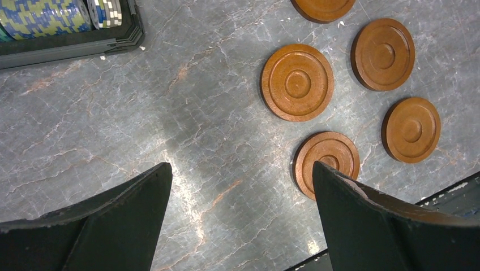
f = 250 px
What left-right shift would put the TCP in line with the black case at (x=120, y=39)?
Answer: left by 12.6 cm
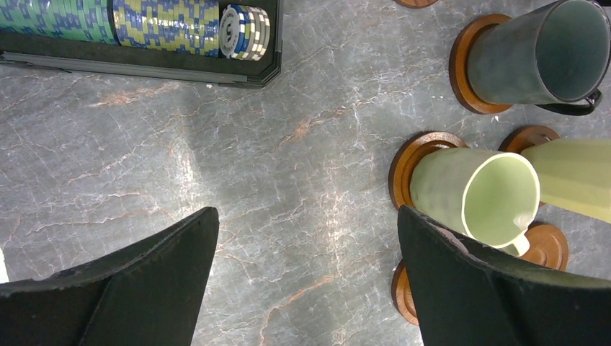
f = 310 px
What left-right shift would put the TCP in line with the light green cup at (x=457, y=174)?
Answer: right by 13.4 cm
